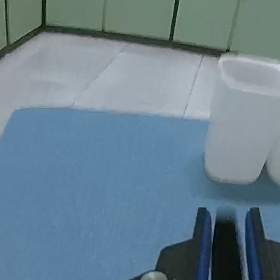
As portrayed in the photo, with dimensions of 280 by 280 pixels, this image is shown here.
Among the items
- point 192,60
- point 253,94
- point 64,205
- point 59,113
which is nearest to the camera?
point 253,94

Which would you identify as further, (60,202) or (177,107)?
(177,107)

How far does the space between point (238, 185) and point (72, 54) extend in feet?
5.719

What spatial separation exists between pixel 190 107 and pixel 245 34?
2.472ft

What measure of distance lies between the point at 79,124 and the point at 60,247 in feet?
0.628

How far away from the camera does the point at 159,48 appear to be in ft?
6.720

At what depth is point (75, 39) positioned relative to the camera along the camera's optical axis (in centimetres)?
211.6

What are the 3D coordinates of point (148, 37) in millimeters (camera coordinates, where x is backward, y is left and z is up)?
(-2063, -36, 662)

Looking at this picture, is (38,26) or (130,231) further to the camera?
(38,26)

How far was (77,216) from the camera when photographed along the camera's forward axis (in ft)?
1.035

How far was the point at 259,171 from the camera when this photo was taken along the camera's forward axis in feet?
1.156

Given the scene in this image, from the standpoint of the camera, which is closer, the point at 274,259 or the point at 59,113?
the point at 274,259

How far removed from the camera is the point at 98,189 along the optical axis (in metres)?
0.345

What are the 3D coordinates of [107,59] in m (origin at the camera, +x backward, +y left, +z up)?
(-1.871, 0.199, 0.463)

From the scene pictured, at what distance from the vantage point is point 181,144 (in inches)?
16.25

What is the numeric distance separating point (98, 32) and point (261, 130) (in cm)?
200.3

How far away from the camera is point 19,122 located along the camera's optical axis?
0.435m

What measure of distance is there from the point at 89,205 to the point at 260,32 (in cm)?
183.7

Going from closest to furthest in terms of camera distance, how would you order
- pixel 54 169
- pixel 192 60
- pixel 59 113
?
pixel 54 169
pixel 59 113
pixel 192 60

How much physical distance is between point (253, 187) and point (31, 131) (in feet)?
0.948

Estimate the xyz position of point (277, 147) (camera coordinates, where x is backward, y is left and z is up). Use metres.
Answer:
(-0.332, -0.147, -0.009)

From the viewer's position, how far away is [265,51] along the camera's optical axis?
1.892m

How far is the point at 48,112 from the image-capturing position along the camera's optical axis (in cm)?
45.6
